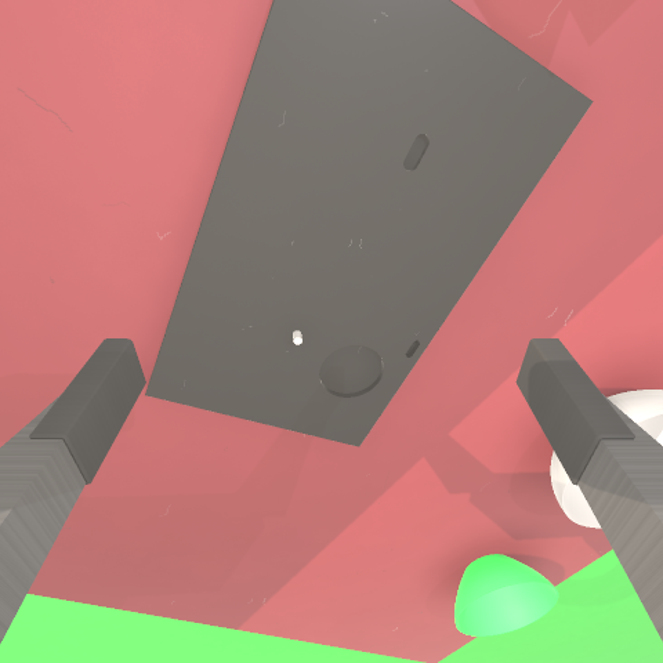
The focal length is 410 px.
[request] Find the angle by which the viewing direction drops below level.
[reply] ~57°
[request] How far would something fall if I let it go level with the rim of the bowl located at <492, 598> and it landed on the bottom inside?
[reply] ~3.6 centimetres
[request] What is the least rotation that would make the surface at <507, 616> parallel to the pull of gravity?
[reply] ~27°
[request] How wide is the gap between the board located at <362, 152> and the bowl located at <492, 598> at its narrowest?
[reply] ~19.0 centimetres
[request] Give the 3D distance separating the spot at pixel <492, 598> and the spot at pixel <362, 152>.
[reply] ~42.9 centimetres
